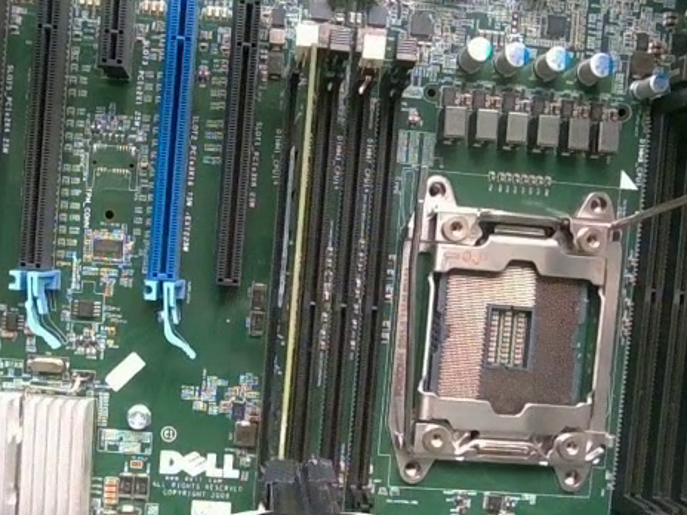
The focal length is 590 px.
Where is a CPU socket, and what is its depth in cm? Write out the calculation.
Position in the image: (508, 381)
Opposite edges: (498, 463), (512, 213)
Apparent size = sqrt((512 - 498)**2 + (463 - 213)**2) = 250 px
Real size ~ 8.4 cm
Depth = focal length * real size / apparent size = 590 * 8.4 / 250 = 19.8 cm
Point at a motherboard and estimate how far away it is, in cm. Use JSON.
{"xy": [255, 194], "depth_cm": 19.2}
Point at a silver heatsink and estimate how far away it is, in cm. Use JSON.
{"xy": [18, 450], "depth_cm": 18.5}
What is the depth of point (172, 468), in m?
0.20
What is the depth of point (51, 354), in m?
0.19
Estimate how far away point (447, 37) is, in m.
0.19
